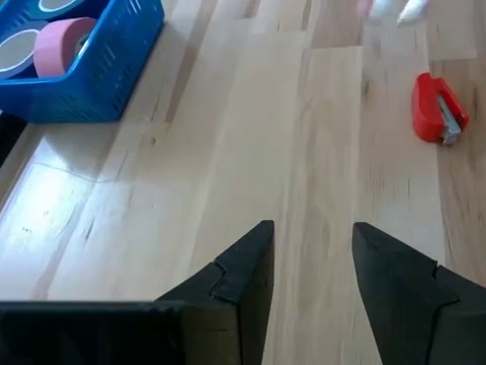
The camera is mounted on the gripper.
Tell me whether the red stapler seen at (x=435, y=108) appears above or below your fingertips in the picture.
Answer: above
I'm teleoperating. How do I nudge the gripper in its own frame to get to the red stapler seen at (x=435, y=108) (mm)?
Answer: 75 mm right, 34 mm up and 94 mm forward
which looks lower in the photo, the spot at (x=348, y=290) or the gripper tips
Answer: the spot at (x=348, y=290)
